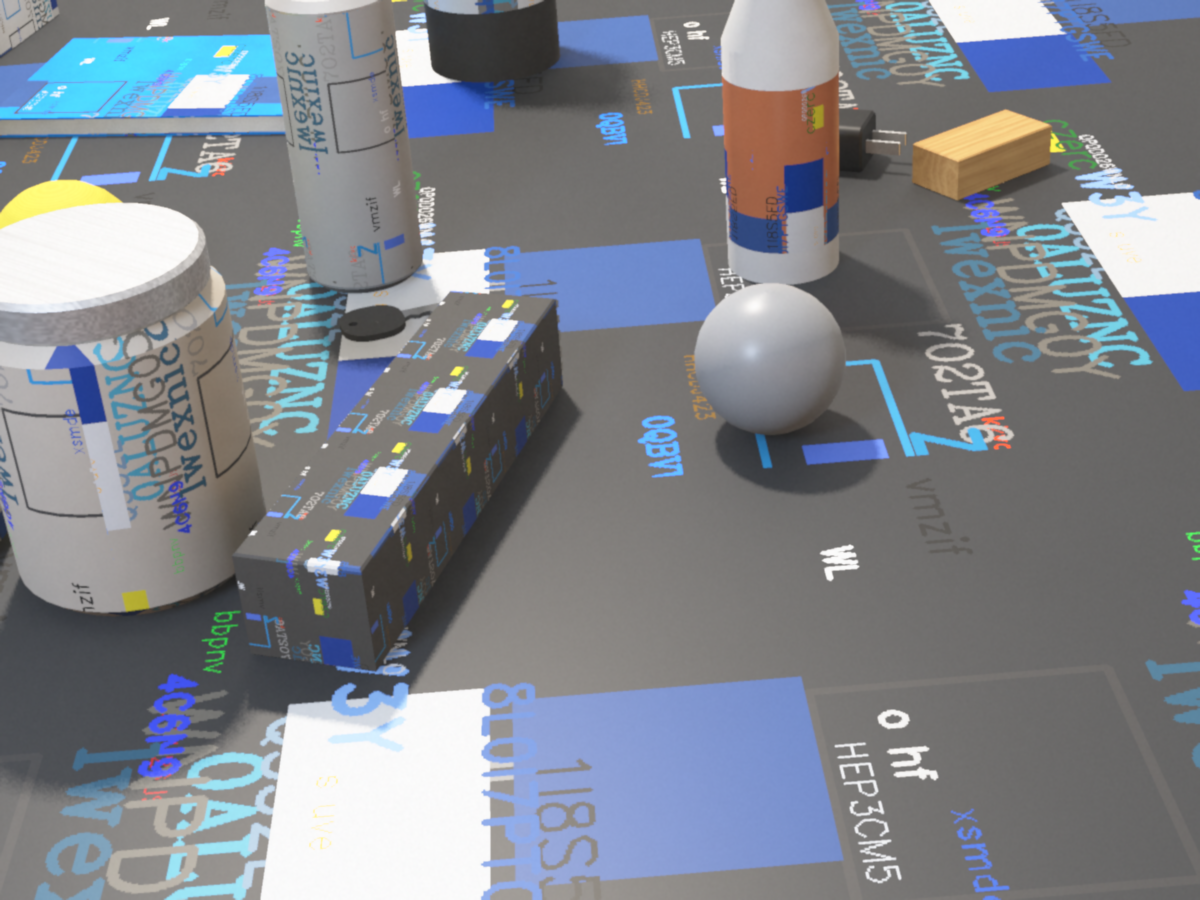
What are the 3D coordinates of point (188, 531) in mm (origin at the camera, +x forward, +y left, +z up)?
(633, 137, -27)

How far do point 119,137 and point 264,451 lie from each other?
0.374 meters

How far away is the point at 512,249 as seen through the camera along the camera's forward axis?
88.2cm

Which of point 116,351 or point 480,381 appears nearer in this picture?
point 116,351

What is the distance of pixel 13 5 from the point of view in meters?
1.184

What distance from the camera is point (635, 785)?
0.555 metres

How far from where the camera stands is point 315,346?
81.0cm

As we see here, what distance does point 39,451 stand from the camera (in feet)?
1.997

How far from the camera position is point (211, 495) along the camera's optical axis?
635 mm

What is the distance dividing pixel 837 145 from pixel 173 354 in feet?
1.095

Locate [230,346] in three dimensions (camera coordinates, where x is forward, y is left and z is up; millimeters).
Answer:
(635, 123, 35)

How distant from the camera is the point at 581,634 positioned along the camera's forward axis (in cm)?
62.1

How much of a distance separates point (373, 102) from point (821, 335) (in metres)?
0.236

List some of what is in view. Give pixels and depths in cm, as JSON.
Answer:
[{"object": "jar", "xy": [121, 411], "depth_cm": 60.2}, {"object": "ball", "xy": [770, 359], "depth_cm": 68.6}]

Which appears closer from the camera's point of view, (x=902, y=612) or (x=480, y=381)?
(x=902, y=612)

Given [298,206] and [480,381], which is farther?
[298,206]

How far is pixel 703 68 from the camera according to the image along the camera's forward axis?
3.529ft

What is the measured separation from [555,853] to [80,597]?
203 mm
